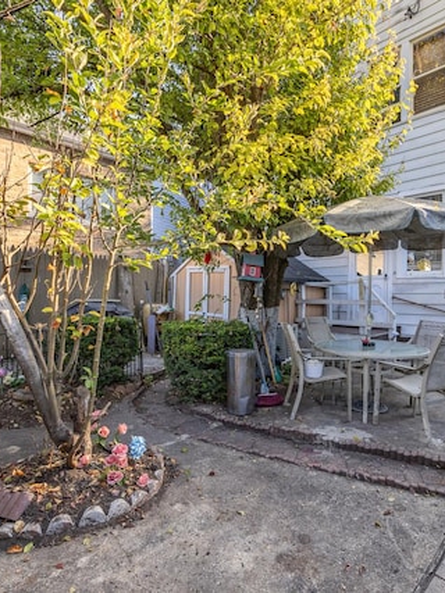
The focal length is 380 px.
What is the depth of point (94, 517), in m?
2.303
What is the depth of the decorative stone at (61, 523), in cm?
223.2
